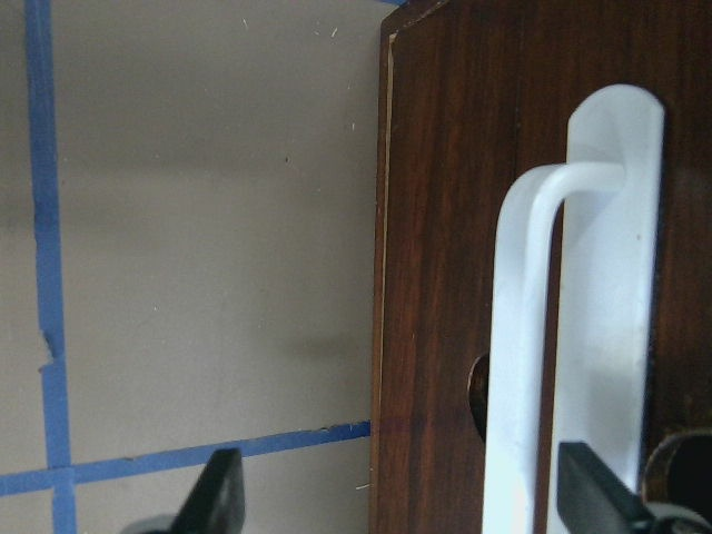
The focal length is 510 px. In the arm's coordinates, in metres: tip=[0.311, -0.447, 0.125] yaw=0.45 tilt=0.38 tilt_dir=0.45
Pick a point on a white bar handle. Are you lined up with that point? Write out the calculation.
White bar handle: pixel (612, 221)
Spot straight below the gripper: (291, 355)
Error right in the picture ≈ 0.047 m
Error up in the picture ≈ 0.073 m
Picture right, in the arm's axes = (cos(yaw), sin(yaw)) = (cos(0.45), sin(0.45)) = (0.900, 0.435)
Picture up, in the arm's axes = (-sin(yaw), cos(yaw)) = (-0.435, 0.900)
Move = error right * picture right + error up * picture up = 0.047 * (0.900, 0.435) + 0.073 * (-0.435, 0.900) = (0.011, 0.086) m
New position = tip + move = (0.311, -0.447) + (0.011, 0.086) = (0.322, -0.361) m
Distance to move = sqrt(0.011^2 + 0.086^2) = 0.087 m
Lined up (within 0.02 m)? 0.087 >= 0.02, so no
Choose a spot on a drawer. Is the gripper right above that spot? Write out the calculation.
Drawer: pixel (445, 221)
Spot straight below the gripper: (291, 355)
Error right in the picture ≈ 0.052 m
Error up in the picture ≈ 0.073 m
Picture right, in the arm's axes = (cos(yaw), sin(yaw)) = (cos(0.45), sin(0.45)) = (0.900, 0.435)
Picture up, in the arm's axes = (-sin(yaw), cos(yaw)) = (-0.435, 0.900)
Move = error right * picture right + error up * picture up = 0.052 * (0.900, 0.435) + 0.073 * (-0.435, 0.900) = (0.015, 0.088) m
New position = tip + move = (0.311, -0.447) + (0.015, 0.088) = (0.326, -0.359) m
Distance to move = sqrt(0.015^2 + 0.088^2) = 0.089 m
Lined up (within 0.02 m)? 0.089 >= 0.02, so no
